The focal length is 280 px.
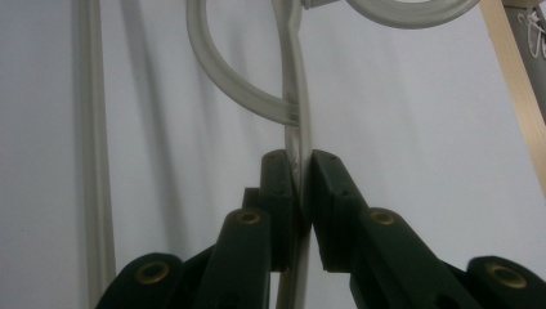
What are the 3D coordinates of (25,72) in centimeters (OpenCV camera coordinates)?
(-13.9, -4.6, 15.6)

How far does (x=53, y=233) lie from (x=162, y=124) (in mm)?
82

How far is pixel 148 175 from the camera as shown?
0.168 meters

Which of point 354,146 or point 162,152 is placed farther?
point 354,146

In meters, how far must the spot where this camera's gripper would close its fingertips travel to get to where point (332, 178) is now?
0.037

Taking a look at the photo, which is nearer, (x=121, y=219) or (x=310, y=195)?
(x=310, y=195)

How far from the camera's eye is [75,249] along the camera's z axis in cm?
14.8

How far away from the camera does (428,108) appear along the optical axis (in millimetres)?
264

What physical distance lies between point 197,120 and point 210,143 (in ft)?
0.058

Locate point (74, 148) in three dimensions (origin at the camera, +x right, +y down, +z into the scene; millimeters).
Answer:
(-112, -3, 157)

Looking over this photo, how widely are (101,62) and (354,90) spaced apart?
7.36 inches

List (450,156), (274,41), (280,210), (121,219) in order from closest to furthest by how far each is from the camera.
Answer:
(280,210) < (121,219) < (274,41) < (450,156)

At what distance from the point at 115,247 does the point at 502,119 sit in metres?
0.378

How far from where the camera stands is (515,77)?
35.0 cm

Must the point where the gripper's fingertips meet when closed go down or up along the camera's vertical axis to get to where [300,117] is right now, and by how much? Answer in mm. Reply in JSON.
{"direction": "up", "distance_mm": 18}

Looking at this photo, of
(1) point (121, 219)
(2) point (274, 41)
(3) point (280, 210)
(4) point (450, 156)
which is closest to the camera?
(3) point (280, 210)

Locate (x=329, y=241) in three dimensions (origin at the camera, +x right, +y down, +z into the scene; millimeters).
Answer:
(15, 22, 72)

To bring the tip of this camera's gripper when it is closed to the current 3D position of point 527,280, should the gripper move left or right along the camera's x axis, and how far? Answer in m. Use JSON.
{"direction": "right", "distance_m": 0.038}

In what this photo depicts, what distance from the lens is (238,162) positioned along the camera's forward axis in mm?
189

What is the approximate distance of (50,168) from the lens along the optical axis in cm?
15.2

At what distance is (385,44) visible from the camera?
0.856 feet

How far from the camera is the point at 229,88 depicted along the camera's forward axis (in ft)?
0.314

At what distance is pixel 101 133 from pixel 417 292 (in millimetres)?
174

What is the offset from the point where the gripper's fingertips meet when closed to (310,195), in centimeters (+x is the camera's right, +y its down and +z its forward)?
(0.3, 0.6, -2.6)

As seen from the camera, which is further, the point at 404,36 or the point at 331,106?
the point at 404,36

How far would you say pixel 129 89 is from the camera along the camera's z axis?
17.4cm

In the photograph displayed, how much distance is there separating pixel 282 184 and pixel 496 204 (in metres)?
0.292
